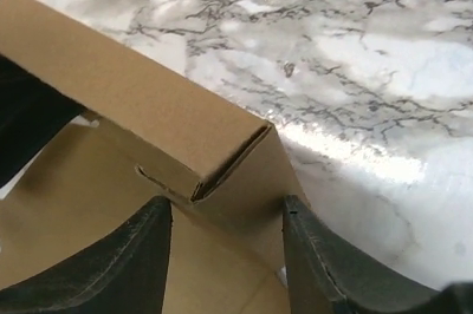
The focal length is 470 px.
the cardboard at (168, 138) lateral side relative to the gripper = Left
